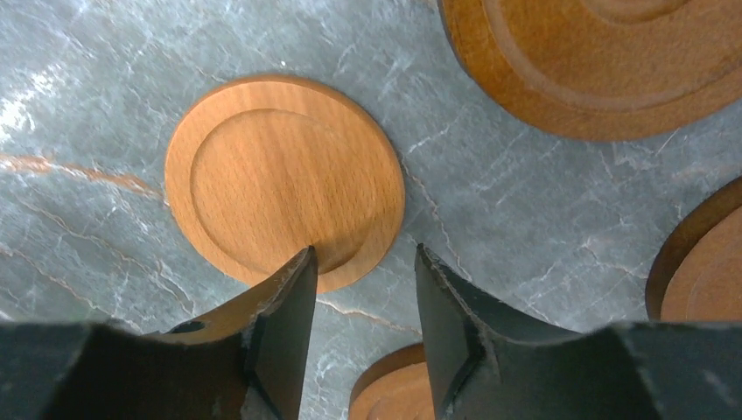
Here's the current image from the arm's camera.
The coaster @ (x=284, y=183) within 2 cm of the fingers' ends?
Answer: No.
